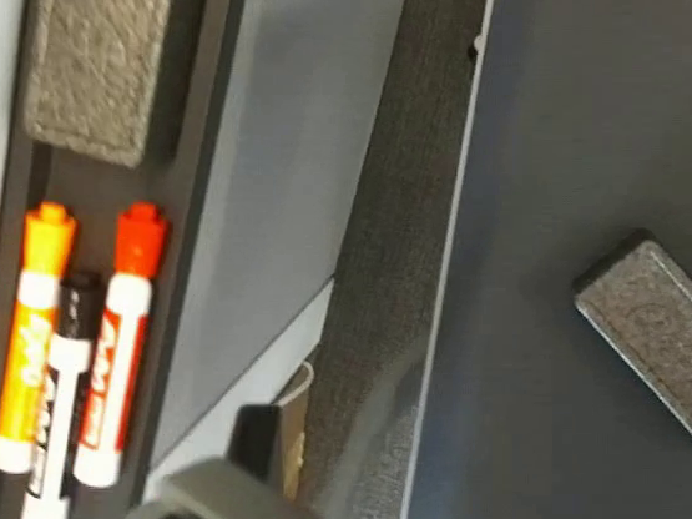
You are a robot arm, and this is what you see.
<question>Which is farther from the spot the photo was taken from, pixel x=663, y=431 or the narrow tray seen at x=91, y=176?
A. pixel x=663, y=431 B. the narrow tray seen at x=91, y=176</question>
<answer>A.</answer>
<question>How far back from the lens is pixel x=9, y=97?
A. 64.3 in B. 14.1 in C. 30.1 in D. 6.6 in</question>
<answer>B.</answer>
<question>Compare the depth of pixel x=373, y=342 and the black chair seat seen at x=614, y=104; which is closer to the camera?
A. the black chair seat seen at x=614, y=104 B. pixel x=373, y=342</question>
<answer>A.</answer>
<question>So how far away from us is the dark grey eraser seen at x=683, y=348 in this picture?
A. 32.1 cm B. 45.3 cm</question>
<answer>B.</answer>
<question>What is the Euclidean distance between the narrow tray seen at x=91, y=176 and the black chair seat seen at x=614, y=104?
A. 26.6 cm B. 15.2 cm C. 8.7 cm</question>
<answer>A.</answer>
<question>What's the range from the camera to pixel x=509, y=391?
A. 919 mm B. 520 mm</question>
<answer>B.</answer>
